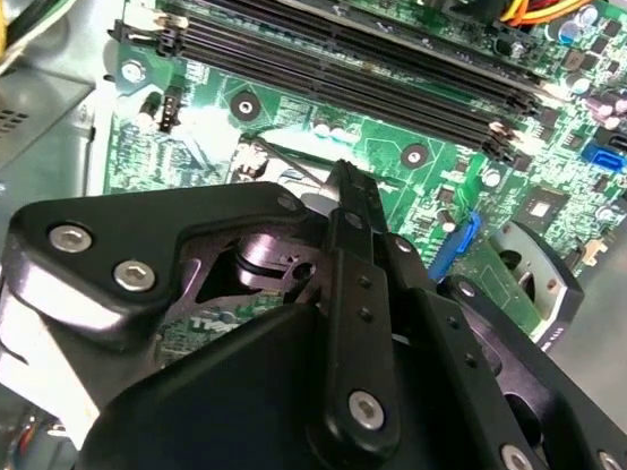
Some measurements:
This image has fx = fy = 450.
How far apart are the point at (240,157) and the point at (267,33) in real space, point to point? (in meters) Just about 0.051 meters.
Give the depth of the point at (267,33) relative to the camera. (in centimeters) Close to 16.0 centimeters.
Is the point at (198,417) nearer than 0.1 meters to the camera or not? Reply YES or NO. YES
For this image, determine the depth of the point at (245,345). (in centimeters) It's roughly 7.6 centimeters from the lens.
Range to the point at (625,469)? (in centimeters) 8.4 centimeters or so.
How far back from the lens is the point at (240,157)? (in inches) 7.4 inches, roughly.
